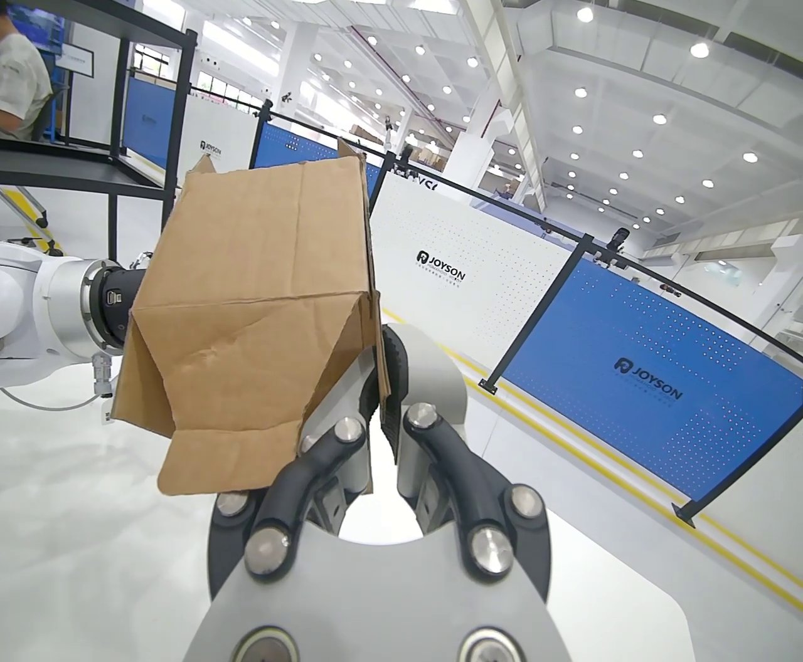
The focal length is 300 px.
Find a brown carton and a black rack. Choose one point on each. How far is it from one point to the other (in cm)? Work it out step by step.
Brown carton: at (258, 302), depth ~ 10.6 cm
Black rack: at (115, 21), depth ~ 53.6 cm
Difference across the image ~ 79.2 cm
Depth difference = 53.6 - 10.6 = 43.0 cm
Distance = sqrt(difference across the image**2 + depth difference**2) = sqrt(79.2**2 + 43.0**2) = 90.1 cm
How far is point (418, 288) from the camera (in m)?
2.34
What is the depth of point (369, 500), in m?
0.41
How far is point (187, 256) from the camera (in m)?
0.12
